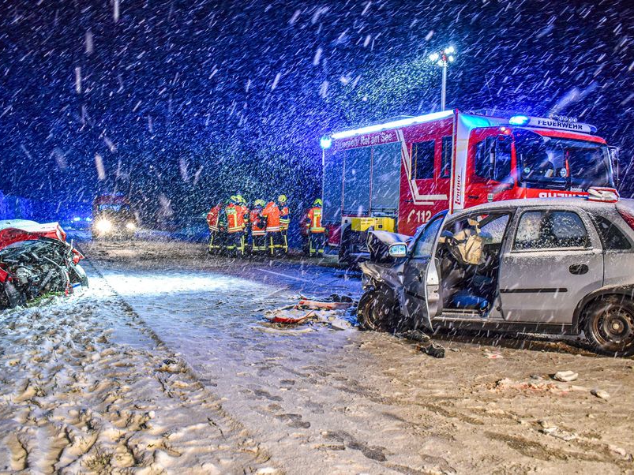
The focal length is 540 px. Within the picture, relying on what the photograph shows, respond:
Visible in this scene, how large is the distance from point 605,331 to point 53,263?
8.75 m

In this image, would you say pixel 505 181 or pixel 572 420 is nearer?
pixel 572 420

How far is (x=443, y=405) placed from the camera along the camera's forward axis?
430cm

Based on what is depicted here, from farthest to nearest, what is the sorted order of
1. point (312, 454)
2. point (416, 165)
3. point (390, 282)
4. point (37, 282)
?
1. point (416, 165)
2. point (37, 282)
3. point (390, 282)
4. point (312, 454)

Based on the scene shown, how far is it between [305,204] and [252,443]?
24.7 meters

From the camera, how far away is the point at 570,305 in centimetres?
556

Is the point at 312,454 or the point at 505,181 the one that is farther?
the point at 505,181

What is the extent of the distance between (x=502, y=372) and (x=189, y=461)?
10.2 ft

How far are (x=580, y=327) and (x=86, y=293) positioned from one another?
8280 mm

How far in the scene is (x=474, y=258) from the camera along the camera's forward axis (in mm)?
6696

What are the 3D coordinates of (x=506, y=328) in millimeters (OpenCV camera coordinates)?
(2001, 964, 5815)

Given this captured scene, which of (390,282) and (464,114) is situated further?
(464,114)

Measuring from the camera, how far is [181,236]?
34.8m

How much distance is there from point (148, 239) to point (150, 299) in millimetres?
21167

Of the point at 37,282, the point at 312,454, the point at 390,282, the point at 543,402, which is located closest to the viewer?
the point at 312,454

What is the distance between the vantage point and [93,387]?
4.73 m

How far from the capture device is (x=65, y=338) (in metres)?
6.46

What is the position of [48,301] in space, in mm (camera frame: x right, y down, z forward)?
(-4670, 1106, 9304)

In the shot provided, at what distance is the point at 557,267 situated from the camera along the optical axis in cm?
563

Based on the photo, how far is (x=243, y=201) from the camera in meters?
19.1

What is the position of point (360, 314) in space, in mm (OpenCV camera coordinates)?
(563, 1003, 7101)

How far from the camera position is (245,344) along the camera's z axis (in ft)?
20.9

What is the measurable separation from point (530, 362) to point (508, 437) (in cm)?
198
